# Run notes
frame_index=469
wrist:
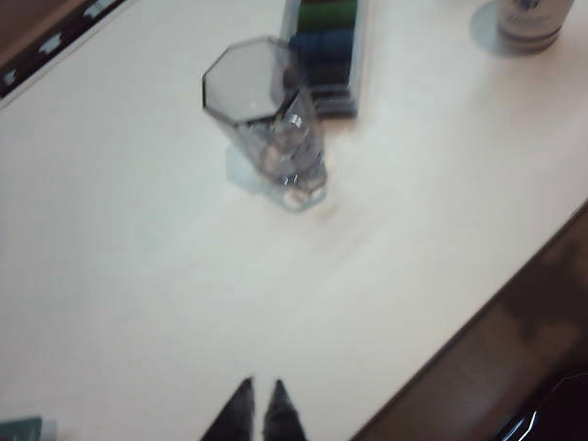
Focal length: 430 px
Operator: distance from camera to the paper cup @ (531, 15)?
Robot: 34.8 centimeters
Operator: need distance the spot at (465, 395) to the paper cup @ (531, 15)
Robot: 86.7 centimeters
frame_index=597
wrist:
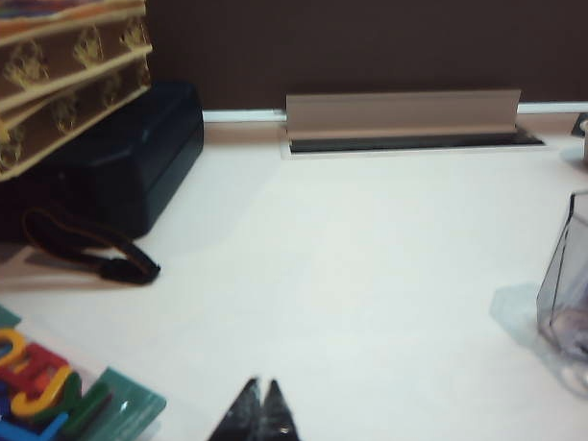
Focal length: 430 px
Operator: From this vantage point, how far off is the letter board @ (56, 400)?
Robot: 23.4 centimeters
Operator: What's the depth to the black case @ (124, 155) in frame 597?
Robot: 38.9 centimeters
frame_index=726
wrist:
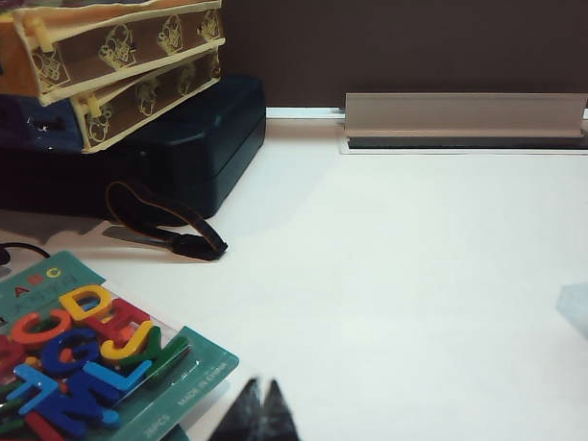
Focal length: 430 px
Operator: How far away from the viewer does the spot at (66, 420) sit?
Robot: 20.7 centimeters
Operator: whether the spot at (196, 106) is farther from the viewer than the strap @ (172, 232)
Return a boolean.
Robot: True
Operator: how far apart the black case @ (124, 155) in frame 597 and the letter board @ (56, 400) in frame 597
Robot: 21.9 centimeters
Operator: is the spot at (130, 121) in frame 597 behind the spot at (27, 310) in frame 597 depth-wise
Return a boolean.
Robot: True
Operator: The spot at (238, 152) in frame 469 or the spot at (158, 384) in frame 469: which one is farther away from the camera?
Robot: The spot at (238, 152) in frame 469
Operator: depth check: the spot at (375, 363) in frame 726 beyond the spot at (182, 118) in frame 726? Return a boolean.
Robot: False
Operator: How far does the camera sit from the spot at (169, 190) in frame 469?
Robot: 42.4 centimeters
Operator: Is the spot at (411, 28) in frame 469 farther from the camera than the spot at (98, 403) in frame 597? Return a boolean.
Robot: True
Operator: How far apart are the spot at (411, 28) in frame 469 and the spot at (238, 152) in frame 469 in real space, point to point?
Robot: 20.9 centimeters
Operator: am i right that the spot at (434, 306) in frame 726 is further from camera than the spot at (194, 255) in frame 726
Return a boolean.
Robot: False
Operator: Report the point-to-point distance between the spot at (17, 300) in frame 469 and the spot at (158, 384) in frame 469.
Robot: 17.7 centimeters
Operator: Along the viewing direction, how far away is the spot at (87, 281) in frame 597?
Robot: 37.7 centimeters
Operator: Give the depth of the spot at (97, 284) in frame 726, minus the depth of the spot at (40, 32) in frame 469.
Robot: -28.5 centimeters
